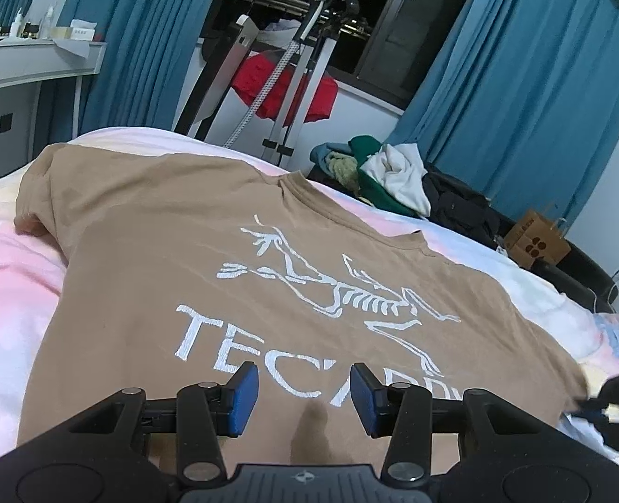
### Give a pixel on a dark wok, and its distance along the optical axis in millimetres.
I can't answer that: there isn't a dark wok in the photo.

